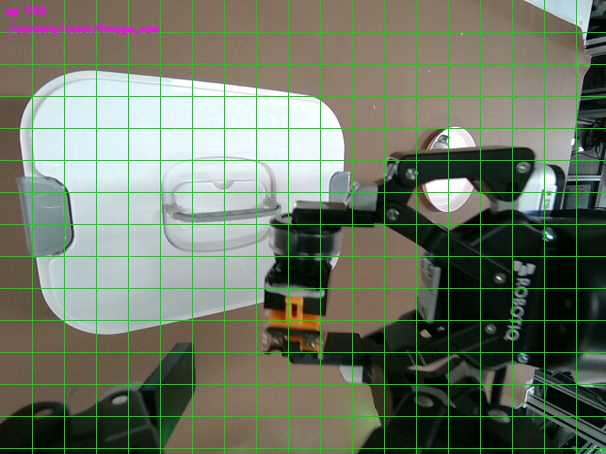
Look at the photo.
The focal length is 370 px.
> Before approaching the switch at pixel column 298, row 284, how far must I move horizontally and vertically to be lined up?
right by 7 mm; up by 39 mm
